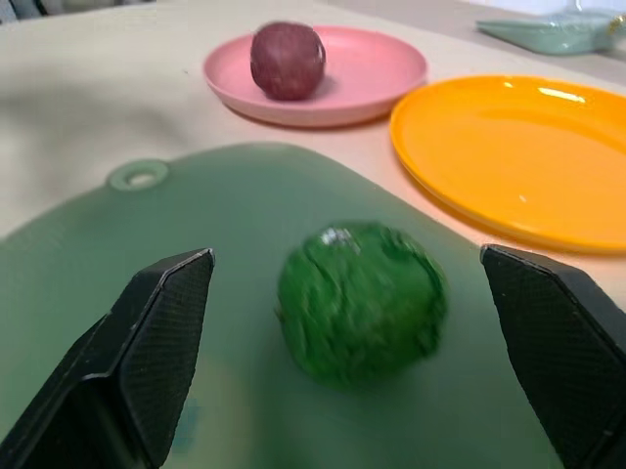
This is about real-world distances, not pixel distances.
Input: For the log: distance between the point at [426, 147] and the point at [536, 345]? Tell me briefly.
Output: Roughly 20.5 cm.
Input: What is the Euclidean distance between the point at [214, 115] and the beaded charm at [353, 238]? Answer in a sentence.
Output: No beaded charm in view, so I can't say.
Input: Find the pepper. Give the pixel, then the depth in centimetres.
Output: [362, 298], 11.5 cm
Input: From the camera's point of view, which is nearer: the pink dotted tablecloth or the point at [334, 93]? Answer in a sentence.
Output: This photo doesn't show any pink dotted tablecloth.
